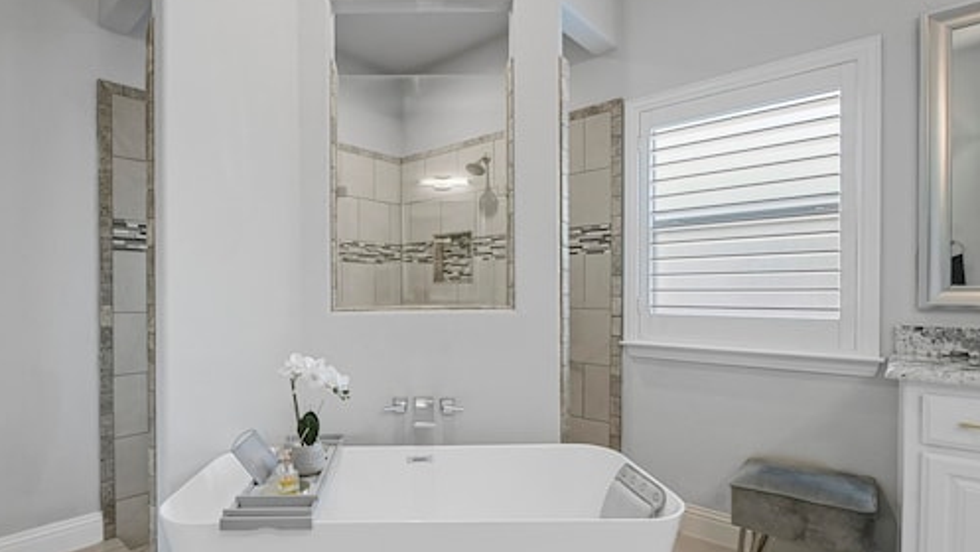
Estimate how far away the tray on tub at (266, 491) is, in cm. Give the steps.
Opposite edges: (232, 448), (339, 448)
Actual span ≈ 28.2 cm
Span in pixels = 339 - 232 = 107 px
Focal length ≈ 550 px
Distance = focal length · actual span / span in pixels = 550 · 28.2 / 107 = 145.0 cm
